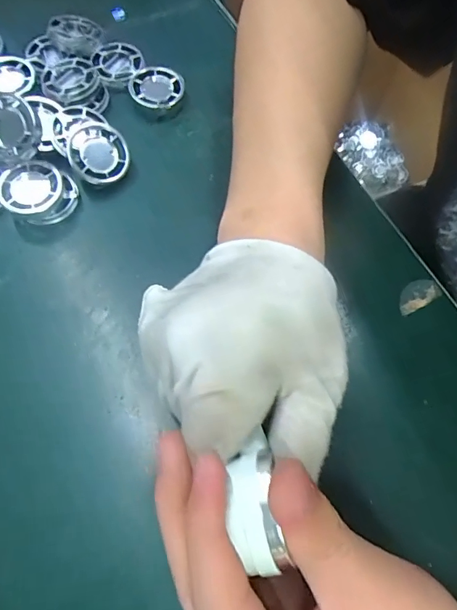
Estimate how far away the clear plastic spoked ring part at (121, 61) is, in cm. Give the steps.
Edge pixels: (92, 62), (145, 62)
True size ≈ 4.0 cm
Size in the image = 145 - 92 = 53 px
Focal length ≈ 450 px
Distance from the camera = focal length * true size / size in the image = 450 * 4.0 / 53 = 34.0 cm
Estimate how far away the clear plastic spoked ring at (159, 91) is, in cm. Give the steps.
Edge pixels: (127, 88), (184, 88)
True size ≈ 4.2 cm
Size in the image = 184 - 127 = 57 px
Distance from the camera = focal length * true size / size in the image = 450 * 4.2 / 57 = 33.2 cm
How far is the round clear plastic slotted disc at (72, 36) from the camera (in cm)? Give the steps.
Edge pixels: (46, 34), (104, 34)
True size ≈ 4.3 cm
Size in the image = 104 - 46 = 58 px
Distance from the camera = focal length * true size / size in the image = 450 * 4.3 / 58 = 33.4 cm
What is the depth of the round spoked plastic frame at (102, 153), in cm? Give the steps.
Edge pixels: (67, 154), (130, 154)
True size ≈ 4.1 cm
Size in the image = 130 - 67 = 63 px
Distance from the camera = focal length * true size / size in the image = 450 * 4.1 / 63 = 29.3 cm
